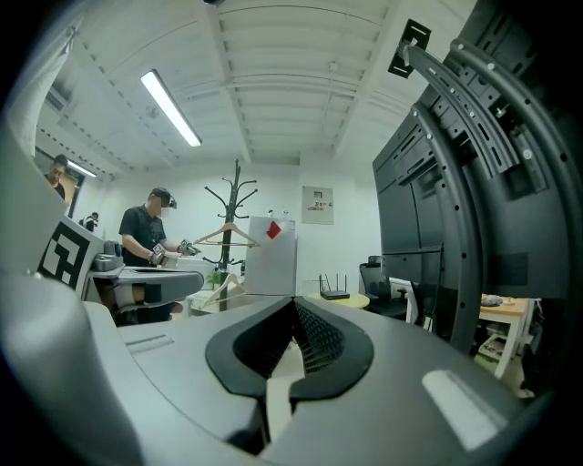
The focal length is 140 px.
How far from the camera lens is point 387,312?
1255 millimetres

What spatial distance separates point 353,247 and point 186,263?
198.4 centimetres

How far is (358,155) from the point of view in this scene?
2171 mm

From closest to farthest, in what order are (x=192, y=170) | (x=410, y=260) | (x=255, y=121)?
(x=410, y=260), (x=255, y=121), (x=192, y=170)

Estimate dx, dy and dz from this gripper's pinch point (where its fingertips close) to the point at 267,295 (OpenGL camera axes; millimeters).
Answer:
(-261, -622, -1236)

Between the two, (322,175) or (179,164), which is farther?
(179,164)

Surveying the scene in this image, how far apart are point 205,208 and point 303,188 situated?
169.1 centimetres

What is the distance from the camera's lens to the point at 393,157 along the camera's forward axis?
0.522 m

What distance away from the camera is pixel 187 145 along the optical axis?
189.7 centimetres

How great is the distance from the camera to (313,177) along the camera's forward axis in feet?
6.775

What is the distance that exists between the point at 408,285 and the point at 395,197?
158.7 cm

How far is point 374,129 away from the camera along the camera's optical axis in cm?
157.8

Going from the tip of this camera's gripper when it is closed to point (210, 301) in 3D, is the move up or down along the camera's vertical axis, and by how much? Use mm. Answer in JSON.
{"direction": "down", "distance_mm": 312}

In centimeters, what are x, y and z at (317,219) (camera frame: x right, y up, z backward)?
(34.8, 15.8, -192.6)

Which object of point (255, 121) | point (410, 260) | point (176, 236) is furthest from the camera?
point (176, 236)

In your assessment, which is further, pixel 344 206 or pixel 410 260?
pixel 344 206

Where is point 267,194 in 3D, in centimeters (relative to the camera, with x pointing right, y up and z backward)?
(-41.8, 59.8, -217.3)

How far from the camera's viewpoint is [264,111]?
1466 mm

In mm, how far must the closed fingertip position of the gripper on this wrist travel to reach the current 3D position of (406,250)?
554

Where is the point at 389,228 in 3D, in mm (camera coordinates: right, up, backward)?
(461, 10, -577)

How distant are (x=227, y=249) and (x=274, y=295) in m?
0.802

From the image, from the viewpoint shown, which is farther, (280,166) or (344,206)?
(280,166)

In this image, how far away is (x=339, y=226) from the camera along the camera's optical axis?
6.314 feet

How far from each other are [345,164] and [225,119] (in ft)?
6.670

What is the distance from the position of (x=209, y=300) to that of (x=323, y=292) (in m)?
1.011

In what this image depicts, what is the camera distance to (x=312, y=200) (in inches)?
77.88

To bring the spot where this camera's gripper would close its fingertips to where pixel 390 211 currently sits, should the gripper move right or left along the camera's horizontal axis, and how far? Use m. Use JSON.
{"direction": "right", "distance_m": 0.473}
